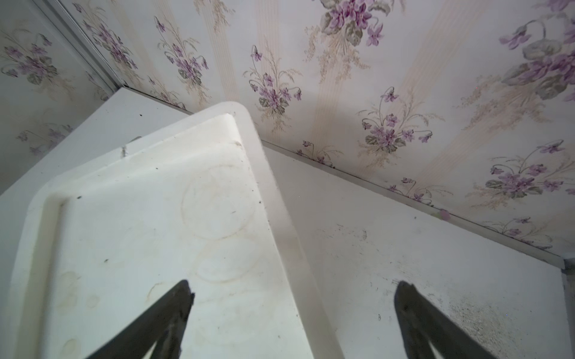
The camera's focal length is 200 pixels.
[request] In this picture, how far from the camera is the surface at (x=144, y=309) (inches)? Reply in plain English.
[reply] That's 5.7 in.
[request] The surface at (x=198, y=243) and the surface at (x=288, y=319): which one is nearer to the camera? Reply in plain English.
[reply] I'd say the surface at (x=288, y=319).
[request] does the surface at (x=71, y=33) exceed 40 in in distance from the camera
[reply] Nope.
